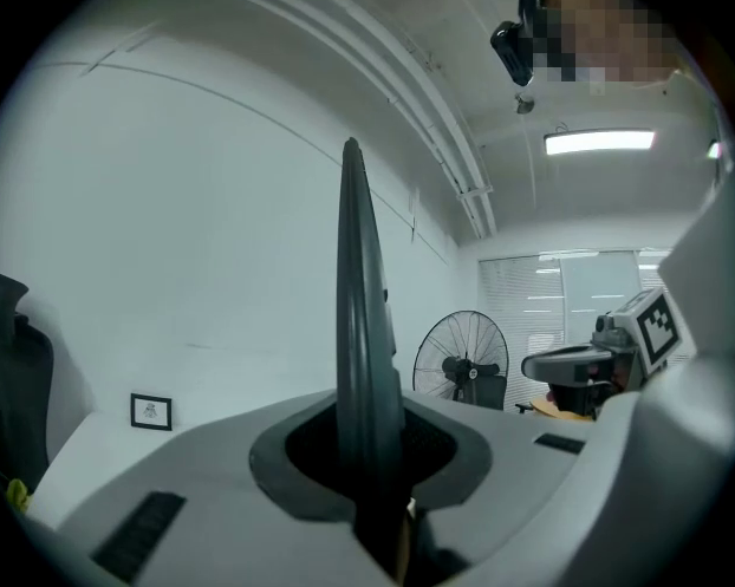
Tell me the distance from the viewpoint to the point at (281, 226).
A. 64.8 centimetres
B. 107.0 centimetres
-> A. 64.8 centimetres
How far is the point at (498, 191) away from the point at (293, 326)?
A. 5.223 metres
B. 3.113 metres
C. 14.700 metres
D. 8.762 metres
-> B. 3.113 metres
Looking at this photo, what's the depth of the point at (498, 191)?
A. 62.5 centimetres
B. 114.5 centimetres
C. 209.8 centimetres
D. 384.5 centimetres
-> C. 209.8 centimetres
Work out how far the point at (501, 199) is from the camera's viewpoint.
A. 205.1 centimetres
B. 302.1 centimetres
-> A. 205.1 centimetres
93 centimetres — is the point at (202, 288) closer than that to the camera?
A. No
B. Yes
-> B. Yes
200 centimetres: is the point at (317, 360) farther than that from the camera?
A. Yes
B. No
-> B. No
